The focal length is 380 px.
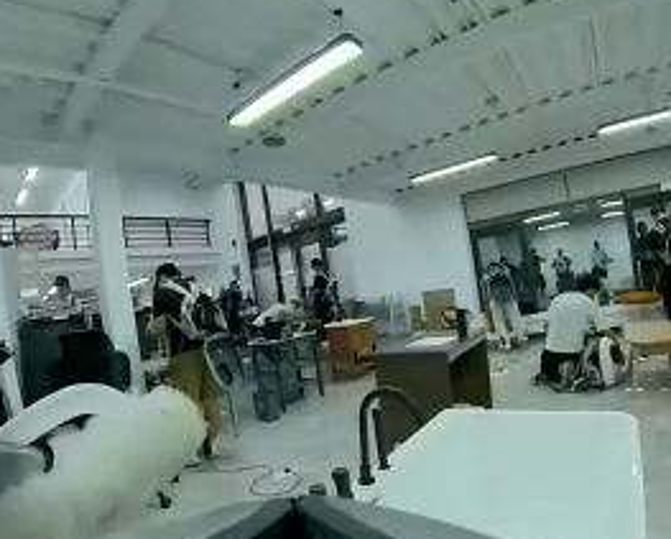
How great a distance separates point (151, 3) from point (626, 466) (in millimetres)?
2558

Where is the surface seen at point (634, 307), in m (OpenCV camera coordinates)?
(3.597, 0.392, 4.045)

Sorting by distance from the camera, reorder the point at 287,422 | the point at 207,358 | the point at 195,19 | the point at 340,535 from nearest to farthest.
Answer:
the point at 340,535 < the point at 195,19 < the point at 207,358 < the point at 287,422

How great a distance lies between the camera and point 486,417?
132.8 cm

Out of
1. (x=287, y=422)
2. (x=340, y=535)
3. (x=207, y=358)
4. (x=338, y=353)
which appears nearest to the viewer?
(x=340, y=535)

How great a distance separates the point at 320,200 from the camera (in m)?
4.654

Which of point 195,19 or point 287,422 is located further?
point 287,422

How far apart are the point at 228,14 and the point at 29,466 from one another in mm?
2438

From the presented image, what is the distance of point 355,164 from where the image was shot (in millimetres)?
4518

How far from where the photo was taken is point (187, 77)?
2.448 metres

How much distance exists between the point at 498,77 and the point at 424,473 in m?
3.302

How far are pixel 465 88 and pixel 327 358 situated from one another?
10.215 ft

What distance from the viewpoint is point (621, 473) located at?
0.807 metres

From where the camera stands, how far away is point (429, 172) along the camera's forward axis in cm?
458.5

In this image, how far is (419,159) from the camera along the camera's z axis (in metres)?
4.587

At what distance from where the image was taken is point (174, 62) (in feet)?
7.387

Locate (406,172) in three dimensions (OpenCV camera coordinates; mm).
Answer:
(869, -1177, 4629)

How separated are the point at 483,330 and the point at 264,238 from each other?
2.955m

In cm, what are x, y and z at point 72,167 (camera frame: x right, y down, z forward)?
(-198.5, -81.9, 254.6)

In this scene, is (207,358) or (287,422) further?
(287,422)

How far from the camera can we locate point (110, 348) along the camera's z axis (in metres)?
1.804

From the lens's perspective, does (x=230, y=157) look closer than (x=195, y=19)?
No

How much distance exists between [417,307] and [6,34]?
4.447 meters
